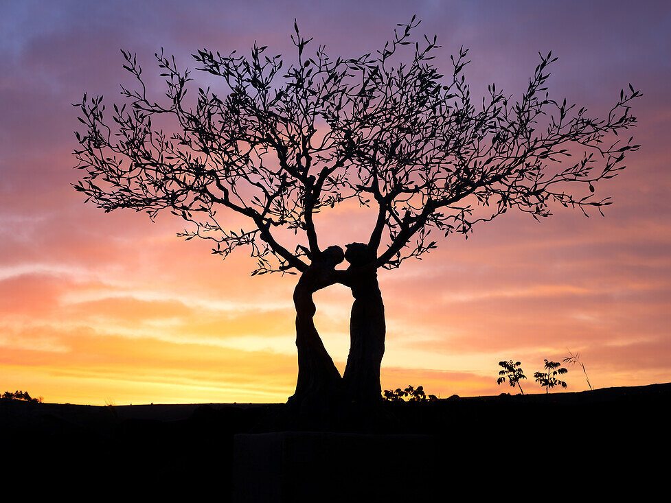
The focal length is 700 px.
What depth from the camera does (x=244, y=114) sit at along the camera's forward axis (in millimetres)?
13900

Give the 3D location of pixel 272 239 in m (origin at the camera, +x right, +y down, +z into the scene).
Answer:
(-1.22, -0.24, 13.55)

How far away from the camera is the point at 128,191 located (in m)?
14.4

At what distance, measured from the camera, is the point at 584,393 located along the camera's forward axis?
66.9ft

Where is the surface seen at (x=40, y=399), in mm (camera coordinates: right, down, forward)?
(-9503, 4763, 22815)

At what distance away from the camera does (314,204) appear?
13921 mm

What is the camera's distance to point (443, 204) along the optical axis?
14.2 meters

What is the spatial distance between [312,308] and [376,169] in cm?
305

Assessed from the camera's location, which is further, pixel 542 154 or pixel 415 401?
pixel 415 401

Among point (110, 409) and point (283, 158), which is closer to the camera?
point (283, 158)

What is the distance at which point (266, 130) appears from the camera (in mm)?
13753

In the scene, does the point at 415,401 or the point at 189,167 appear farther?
the point at 415,401

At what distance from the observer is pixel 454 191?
46.3ft

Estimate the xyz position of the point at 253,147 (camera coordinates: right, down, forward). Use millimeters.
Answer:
(-1616, -2048, 13819)

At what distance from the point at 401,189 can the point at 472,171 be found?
1503mm

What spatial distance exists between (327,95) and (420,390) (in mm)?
10429

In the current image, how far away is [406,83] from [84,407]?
45.0 ft

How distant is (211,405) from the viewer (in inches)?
804

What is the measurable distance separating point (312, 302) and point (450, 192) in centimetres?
358

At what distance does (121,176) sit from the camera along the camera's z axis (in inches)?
569

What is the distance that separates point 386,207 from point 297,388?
3946 mm
